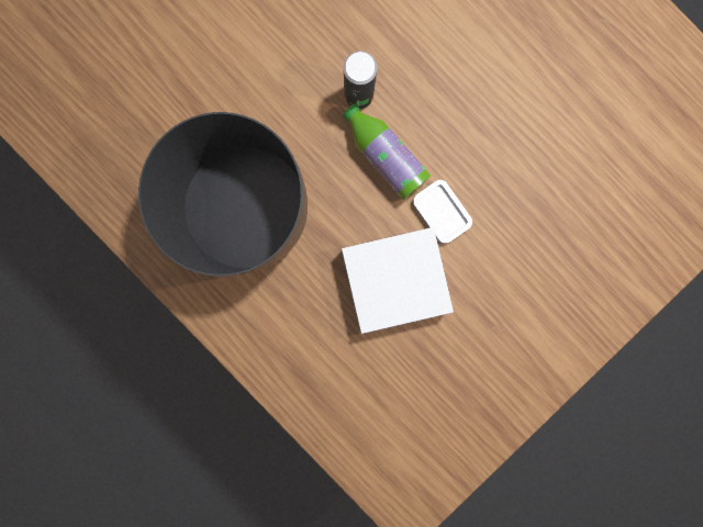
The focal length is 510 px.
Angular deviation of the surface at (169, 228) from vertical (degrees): 2 deg
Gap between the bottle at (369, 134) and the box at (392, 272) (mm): 60 millimeters
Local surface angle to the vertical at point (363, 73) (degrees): 90 deg
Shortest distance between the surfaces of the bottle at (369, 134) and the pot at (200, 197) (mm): 110 millimeters
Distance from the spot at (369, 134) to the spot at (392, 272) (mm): 237 millimeters
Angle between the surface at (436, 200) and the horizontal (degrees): 0 deg
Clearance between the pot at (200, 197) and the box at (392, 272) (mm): 74 millimeters
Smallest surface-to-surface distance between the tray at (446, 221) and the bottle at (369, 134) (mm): 9 millimeters
